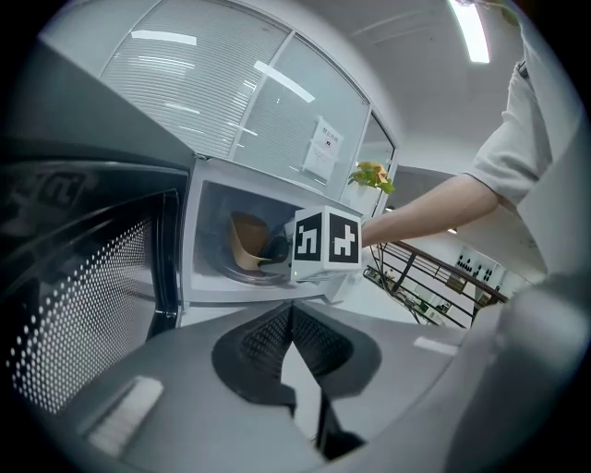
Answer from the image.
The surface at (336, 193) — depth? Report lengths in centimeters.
Approx. 135.3 centimeters

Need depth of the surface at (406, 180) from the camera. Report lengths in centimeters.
Approx. 267.7 centimeters

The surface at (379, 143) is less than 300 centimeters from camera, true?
Yep

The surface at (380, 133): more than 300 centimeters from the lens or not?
Nope

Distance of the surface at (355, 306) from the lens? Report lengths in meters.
Approx. 0.378 meters

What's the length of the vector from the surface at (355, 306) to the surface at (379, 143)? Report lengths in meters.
Approx. 2.202 meters

